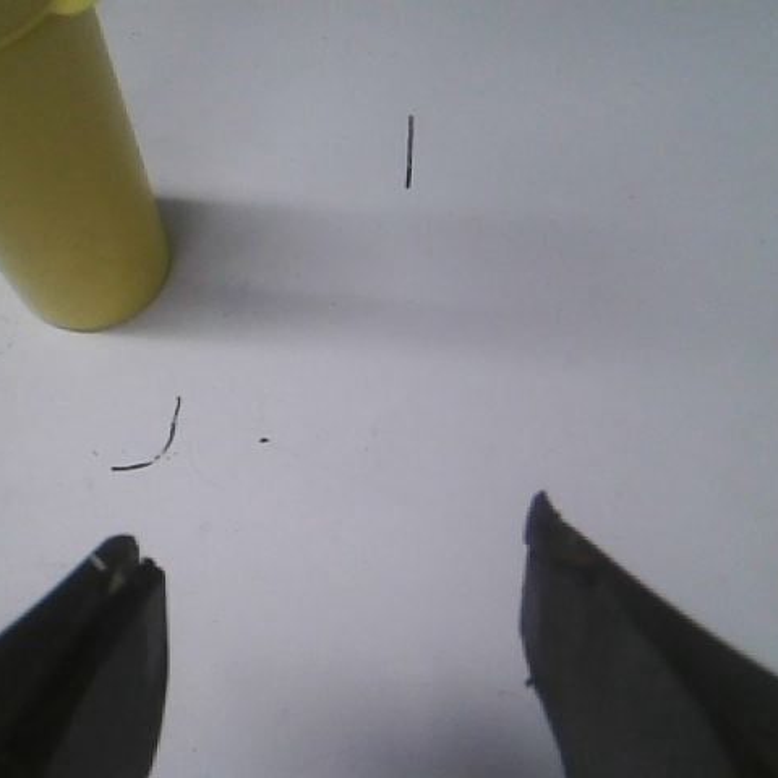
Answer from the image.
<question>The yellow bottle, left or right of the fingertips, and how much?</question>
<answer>left by 86 mm</answer>
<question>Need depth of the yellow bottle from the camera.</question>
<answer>220 mm</answer>
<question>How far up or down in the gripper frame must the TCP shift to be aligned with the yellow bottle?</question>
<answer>up by 46 mm</answer>
